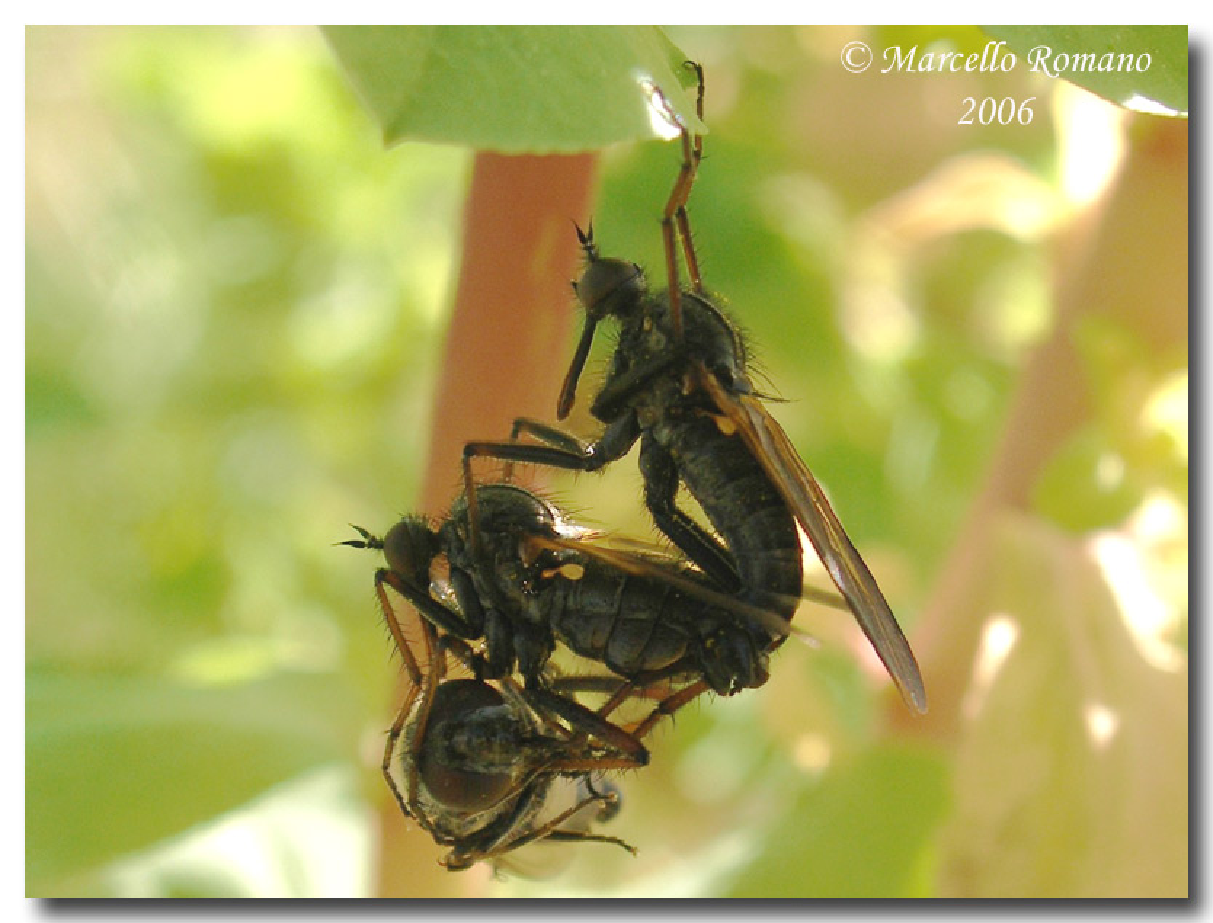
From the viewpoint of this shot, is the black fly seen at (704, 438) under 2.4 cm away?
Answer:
No
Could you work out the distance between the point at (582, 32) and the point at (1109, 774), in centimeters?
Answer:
It comes to 3.2 cm.
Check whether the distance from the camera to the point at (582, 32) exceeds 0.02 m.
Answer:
Yes
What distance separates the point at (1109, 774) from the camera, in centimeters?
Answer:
About 6.5 cm.
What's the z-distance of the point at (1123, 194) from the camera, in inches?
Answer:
The depth is 2.8 in.
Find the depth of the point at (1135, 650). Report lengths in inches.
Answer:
Maybe 2.6 in.
